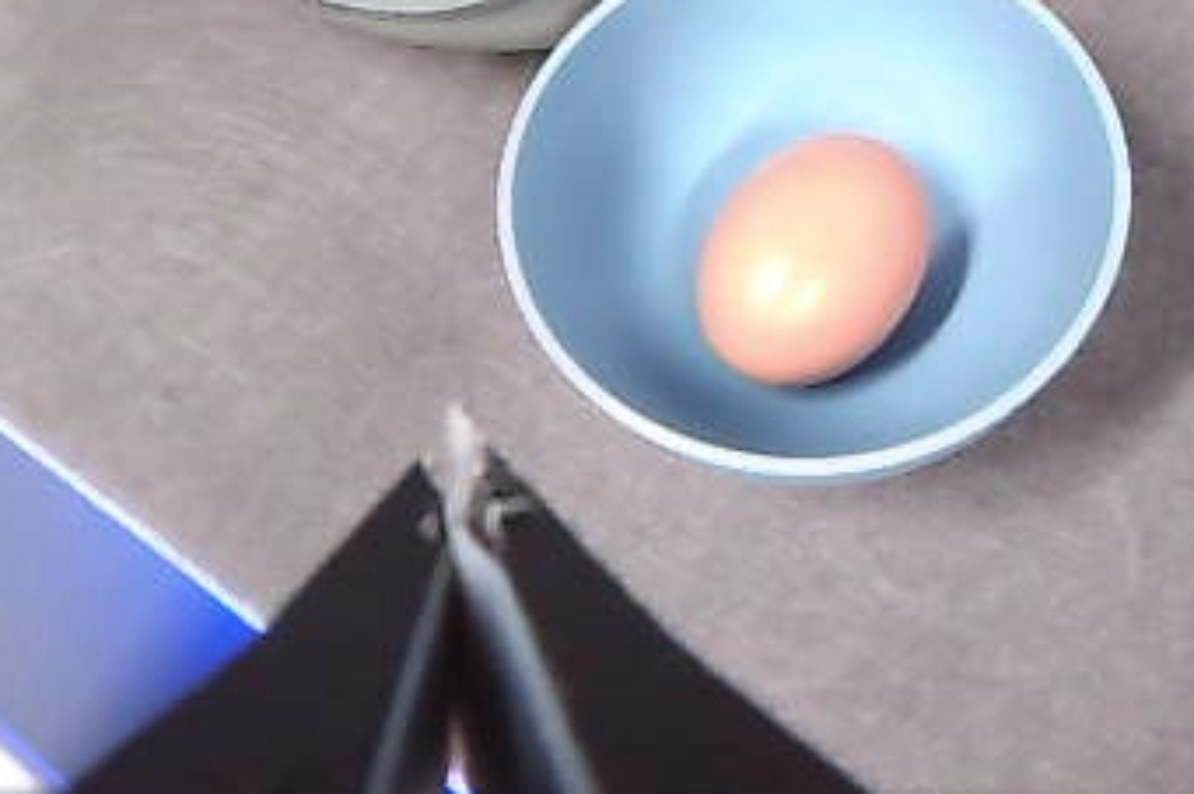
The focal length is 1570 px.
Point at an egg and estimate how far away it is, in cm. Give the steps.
Location: (821, 246)
Edges: (754, 379), (873, 141)
Apparent size = sqrt((873 - 754)**2 + (379 - 141)**2) = 266 px
Actual size ~ 5.6 cm
Distance from the camera = focal length * actual size / apparent size = 1570 * 5.6 / 266 = 33.1 cm
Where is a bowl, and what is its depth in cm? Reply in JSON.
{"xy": [765, 40], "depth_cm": 35.4}
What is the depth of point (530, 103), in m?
0.33
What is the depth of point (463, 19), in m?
0.36
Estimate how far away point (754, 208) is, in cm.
32.8
